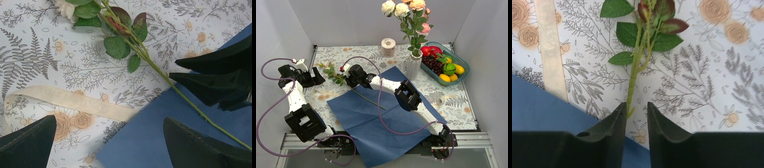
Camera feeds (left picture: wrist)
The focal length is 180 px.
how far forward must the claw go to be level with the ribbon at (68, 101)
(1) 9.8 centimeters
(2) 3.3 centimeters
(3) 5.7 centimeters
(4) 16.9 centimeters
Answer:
(1) 9.8 centimeters
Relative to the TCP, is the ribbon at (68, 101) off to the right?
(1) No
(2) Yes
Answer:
(1) No
